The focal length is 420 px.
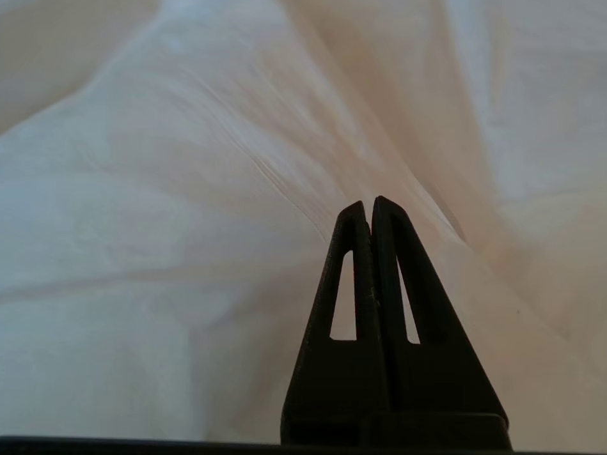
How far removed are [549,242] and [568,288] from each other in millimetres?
30

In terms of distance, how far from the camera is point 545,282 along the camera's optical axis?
24.4 cm

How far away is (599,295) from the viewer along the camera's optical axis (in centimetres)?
24.3

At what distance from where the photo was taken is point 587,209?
0.844 ft

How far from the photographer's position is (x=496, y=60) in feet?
0.97

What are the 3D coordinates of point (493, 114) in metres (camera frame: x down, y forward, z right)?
(-0.080, 0.283, 0.133)

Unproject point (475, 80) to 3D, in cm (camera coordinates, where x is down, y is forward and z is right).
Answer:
(-10.4, 28.8, 12.2)

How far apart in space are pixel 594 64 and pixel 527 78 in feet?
0.21

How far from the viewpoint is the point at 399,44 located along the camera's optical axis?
28.9cm

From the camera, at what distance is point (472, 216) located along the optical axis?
0.26 m

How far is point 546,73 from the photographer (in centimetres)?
29.7

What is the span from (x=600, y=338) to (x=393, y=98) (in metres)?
0.20

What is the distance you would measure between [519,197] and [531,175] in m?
0.02

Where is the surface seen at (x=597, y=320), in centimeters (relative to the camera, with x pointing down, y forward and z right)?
(5.7, 24.2, 18.1)

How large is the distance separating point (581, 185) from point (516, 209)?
50mm

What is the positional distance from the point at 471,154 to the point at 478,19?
112mm

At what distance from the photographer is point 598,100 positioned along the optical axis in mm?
291

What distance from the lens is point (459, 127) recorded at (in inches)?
10.88
